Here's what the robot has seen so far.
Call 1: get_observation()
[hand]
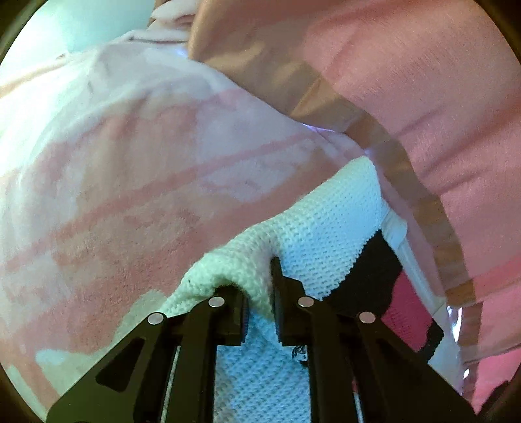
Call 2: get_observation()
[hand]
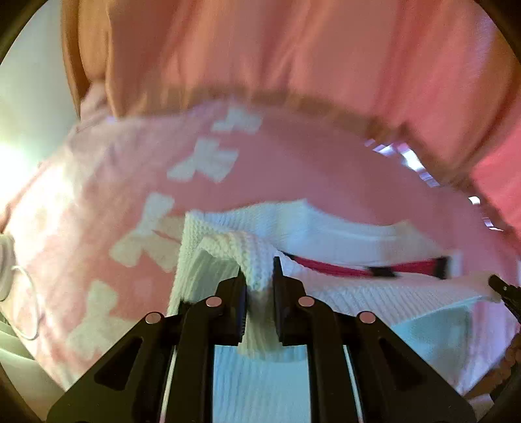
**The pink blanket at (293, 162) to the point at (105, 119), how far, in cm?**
Approximately 41.5 cm

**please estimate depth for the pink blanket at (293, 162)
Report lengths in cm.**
Approximately 33.4 cm

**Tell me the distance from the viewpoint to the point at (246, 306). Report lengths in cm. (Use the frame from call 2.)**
Approximately 9.2 cm

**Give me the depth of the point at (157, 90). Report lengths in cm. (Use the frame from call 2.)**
Approximately 30.7 cm

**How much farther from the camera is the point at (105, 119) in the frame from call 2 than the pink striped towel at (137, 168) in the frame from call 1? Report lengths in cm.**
18.9 cm

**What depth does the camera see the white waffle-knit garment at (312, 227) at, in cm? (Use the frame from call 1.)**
Approximately 12.5 cm

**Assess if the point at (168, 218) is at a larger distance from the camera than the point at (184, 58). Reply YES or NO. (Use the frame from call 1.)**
NO

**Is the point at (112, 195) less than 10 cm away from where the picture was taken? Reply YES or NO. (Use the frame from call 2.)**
NO

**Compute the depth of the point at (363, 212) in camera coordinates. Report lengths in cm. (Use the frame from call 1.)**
Approximately 15.1 cm

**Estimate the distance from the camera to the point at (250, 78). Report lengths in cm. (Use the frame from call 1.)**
Approximately 19.1 cm

